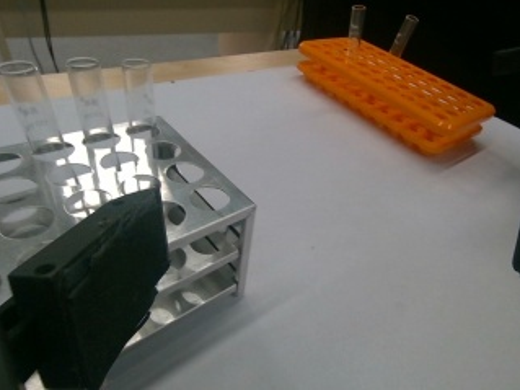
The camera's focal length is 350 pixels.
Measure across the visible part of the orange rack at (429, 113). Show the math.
Real size ≈ 24.3 cm
Edge pixels: (301, 50), (471, 136)
Size in the image = sqrt((471 - 301)^2 + (136 - 50)^2) = 191 px
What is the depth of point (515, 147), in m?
0.47
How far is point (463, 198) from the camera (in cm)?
35.0
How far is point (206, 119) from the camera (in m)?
0.37
